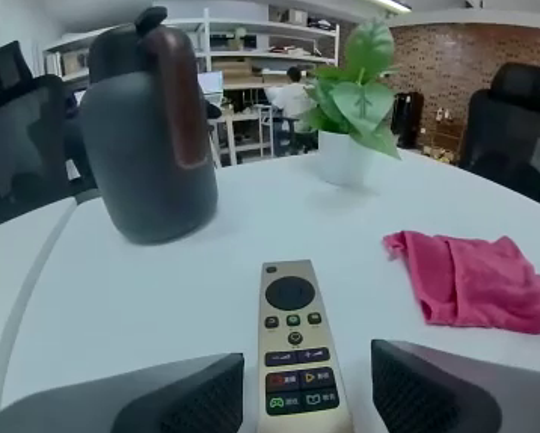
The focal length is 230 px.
What's the z-distance of the cloth near (481, 279) from the camera?
I'd estimate 130 millimeters.
need distance the slim gold remote control near (297, 382) to pixel (278, 192)
That's roughly 291 millimeters.
From where this photo was taken, how far away is the slim gold remote control near (297, 382)?
Around 79 millimeters.
How far off is pixel (408, 227) from whoever took this picture?
It's 242 millimeters away.
Can you tell if pixel (237, 64) is closer to the camera than pixel (503, 177)? Answer yes or no.
no
Quick check: how far is pixel (430, 100) from the cloth near (481, 279)?
I'd say 4638 millimeters.
Checking: how far is pixel (125, 246) from my camera right now?
Estimated at 249 millimeters.
